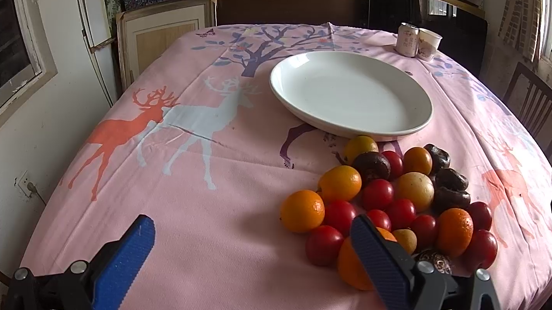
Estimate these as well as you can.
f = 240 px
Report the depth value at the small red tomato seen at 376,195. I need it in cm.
19.2 centimeters.
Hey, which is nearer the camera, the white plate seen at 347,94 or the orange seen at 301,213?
The orange.
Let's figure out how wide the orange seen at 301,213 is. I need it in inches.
1.4 inches.
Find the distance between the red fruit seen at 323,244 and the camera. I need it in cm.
16.2 centimeters.
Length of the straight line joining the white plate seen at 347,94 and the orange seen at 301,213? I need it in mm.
251 millimeters.
